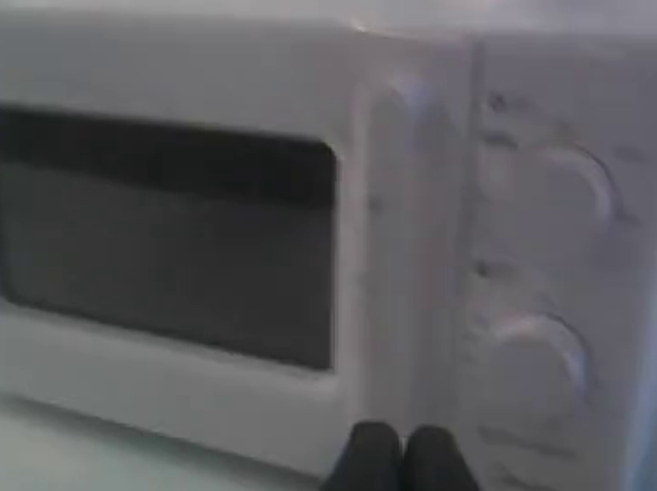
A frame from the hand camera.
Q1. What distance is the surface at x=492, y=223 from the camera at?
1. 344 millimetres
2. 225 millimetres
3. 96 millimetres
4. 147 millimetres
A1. 1.

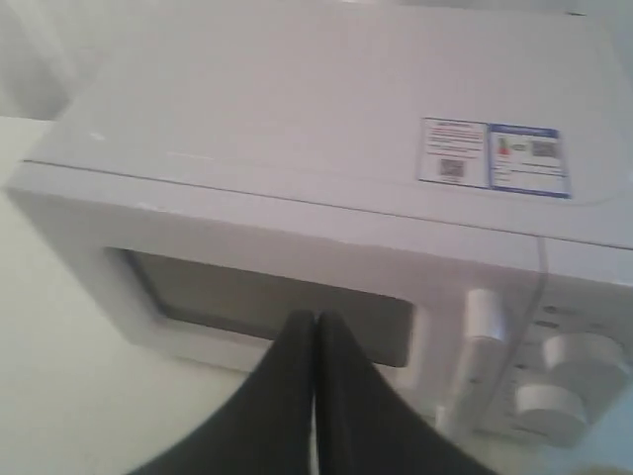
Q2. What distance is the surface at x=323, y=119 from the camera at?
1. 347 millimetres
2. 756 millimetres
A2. 1.

